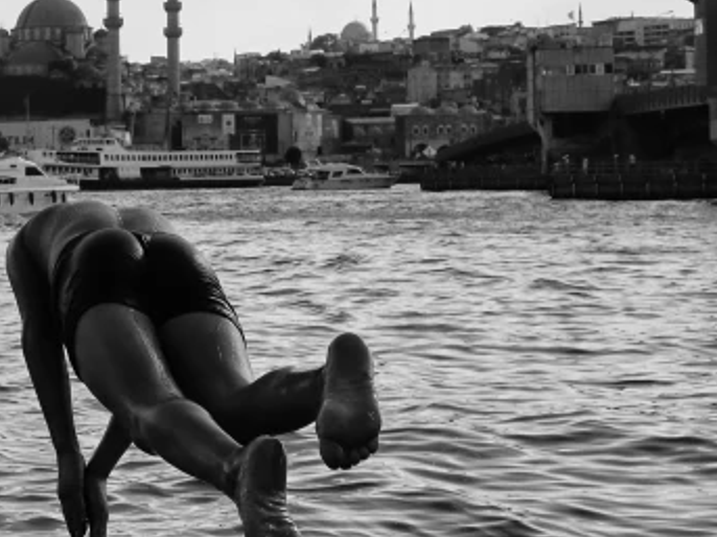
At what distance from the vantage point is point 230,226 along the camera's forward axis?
45464 mm

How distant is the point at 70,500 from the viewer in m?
3.22

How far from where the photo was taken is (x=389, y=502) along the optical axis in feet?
23.5

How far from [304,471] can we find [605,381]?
372cm

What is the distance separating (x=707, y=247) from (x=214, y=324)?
28.6 m

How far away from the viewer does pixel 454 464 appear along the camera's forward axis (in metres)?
7.99

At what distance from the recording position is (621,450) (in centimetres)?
842

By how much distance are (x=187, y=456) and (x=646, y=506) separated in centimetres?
480

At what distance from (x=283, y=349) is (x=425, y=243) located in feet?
70.4

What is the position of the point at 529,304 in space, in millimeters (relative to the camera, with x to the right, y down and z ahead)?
(1779, 366, 18084)

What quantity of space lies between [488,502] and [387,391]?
11.9ft

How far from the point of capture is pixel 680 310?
56.8 feet

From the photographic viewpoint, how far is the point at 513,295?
19334 mm

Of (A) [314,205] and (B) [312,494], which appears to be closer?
(B) [312,494]

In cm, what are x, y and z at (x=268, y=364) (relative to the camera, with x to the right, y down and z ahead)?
(-64, 68, 1200)

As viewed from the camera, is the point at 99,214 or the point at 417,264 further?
the point at 417,264

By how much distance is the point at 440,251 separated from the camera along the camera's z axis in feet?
101

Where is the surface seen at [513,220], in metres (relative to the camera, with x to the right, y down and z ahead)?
(4.14, -1.31, 46.40)

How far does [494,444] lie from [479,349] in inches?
187

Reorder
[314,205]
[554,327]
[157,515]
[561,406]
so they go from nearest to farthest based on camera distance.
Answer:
[157,515] < [561,406] < [554,327] < [314,205]

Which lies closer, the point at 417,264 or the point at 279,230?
the point at 417,264

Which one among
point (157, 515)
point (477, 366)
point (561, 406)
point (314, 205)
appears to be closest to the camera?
point (157, 515)

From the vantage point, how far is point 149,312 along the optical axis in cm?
280
